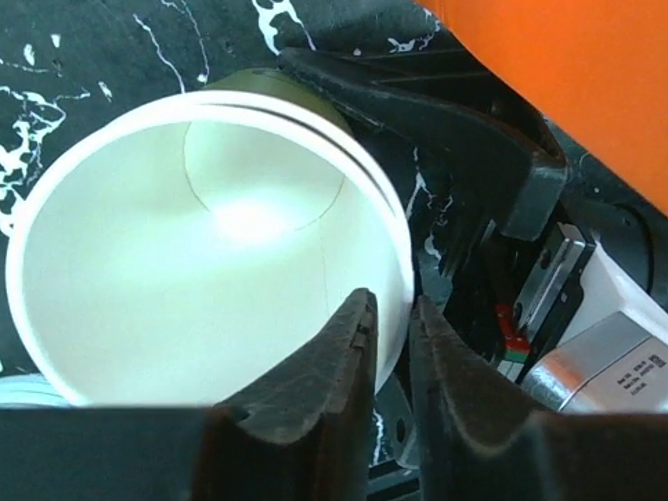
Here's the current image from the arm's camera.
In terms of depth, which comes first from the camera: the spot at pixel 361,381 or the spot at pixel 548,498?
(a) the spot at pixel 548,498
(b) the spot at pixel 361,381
a
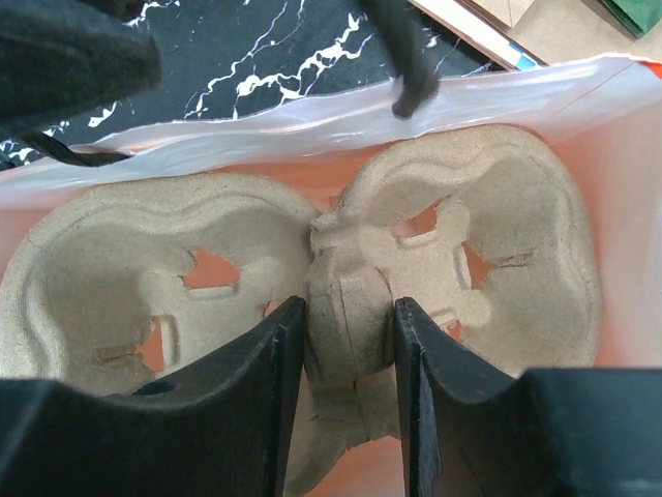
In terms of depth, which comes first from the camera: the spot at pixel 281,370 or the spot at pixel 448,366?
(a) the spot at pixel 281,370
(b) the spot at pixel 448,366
b
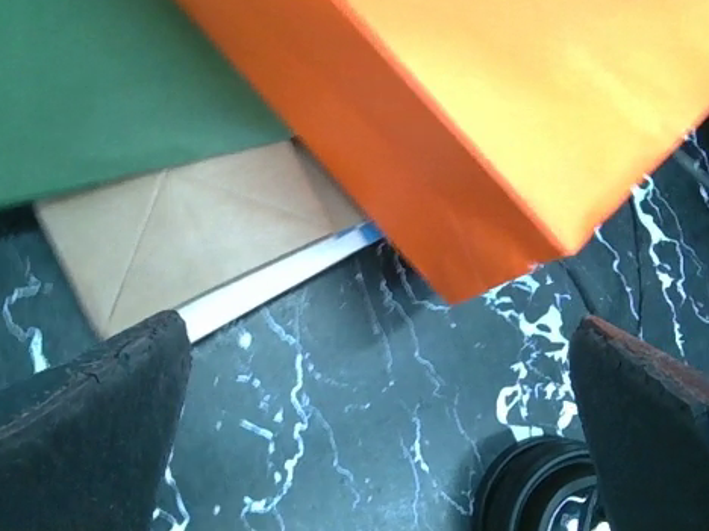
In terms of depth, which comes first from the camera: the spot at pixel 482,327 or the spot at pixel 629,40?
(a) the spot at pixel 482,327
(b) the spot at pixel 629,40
b
